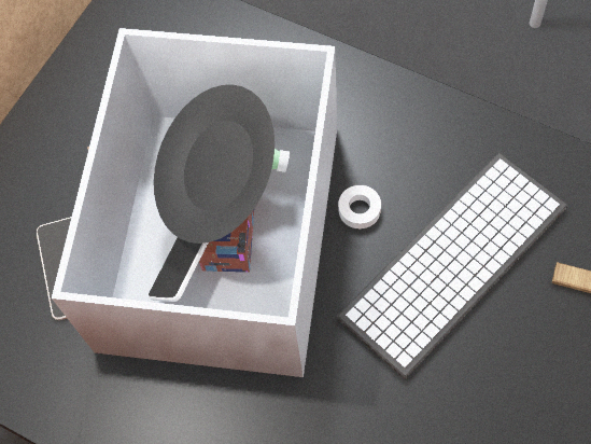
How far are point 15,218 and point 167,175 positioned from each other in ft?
0.912

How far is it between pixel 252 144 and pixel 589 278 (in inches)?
20.31

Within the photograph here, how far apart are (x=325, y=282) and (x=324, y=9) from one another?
3.979ft

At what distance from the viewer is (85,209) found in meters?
1.274

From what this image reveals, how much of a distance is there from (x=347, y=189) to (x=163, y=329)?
37.4cm

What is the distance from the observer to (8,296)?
57.07 inches

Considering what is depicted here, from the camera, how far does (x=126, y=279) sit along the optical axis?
1.448 m

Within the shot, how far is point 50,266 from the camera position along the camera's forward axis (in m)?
1.457

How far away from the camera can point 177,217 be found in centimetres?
135.5

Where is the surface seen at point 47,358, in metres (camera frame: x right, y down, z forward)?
(-0.352, 0.194, 1.406)

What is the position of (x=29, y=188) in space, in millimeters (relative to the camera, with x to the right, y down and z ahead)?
(-409, -52, 1524)

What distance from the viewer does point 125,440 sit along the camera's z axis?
1.351m

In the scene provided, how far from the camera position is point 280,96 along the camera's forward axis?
1458 mm

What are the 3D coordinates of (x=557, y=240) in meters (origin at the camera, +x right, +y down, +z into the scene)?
(0.381, 0.027, 1.441)

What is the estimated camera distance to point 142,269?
145.3 centimetres

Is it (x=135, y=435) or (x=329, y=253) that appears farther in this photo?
(x=329, y=253)

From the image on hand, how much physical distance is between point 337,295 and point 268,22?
1.620ft

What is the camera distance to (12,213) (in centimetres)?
150.7

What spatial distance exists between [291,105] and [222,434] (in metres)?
0.490
